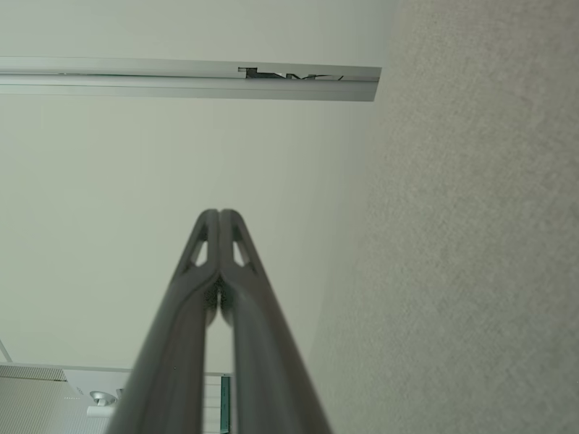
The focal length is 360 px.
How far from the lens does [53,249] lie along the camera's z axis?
2.741 feet

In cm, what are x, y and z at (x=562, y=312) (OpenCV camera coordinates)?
(11.6, 4.1, 17.3)

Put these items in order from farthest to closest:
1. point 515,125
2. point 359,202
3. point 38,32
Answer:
1. point 38,32
2. point 359,202
3. point 515,125

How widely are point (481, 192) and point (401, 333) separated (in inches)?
5.55

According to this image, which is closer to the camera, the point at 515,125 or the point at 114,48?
the point at 515,125

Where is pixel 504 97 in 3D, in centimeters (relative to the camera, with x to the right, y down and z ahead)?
(11.2, -6.4, 20.3)

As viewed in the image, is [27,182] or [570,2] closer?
[570,2]

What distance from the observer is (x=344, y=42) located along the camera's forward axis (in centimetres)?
63.0

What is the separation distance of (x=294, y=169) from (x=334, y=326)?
1.242 feet

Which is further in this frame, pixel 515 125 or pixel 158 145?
pixel 158 145

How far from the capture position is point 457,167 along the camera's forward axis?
24.0cm

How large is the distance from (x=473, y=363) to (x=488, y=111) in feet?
0.471

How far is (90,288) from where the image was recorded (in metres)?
0.939

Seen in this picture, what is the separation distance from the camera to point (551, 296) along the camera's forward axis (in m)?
0.179

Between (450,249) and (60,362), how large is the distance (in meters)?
1.373

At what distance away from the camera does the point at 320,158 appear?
77.1 cm

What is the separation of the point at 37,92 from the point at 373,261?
2.195 feet

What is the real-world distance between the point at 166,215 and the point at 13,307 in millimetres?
624

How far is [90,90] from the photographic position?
0.610m

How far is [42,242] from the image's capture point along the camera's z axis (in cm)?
81.9

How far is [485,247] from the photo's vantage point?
8.52 inches

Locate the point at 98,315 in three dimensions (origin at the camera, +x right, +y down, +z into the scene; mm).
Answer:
(-582, 304, 1013)

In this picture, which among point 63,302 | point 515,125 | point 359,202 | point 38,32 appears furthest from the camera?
point 63,302
